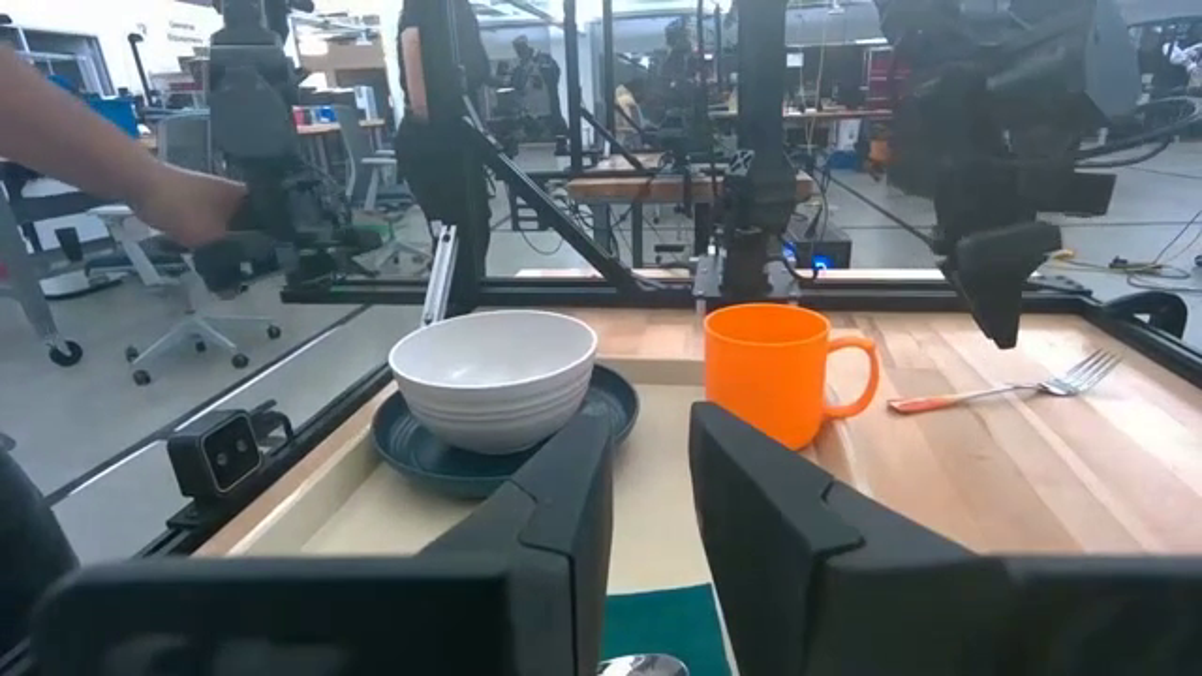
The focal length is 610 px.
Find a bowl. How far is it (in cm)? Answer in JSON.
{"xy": [494, 367], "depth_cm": 50.4}
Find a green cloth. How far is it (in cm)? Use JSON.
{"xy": [665, 622], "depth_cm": 29.0}
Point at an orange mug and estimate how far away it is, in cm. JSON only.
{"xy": [785, 382], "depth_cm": 40.4}
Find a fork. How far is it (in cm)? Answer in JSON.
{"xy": [1078, 382], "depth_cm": 52.5}
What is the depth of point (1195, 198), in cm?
477.3
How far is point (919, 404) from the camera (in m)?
0.50
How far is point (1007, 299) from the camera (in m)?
0.45
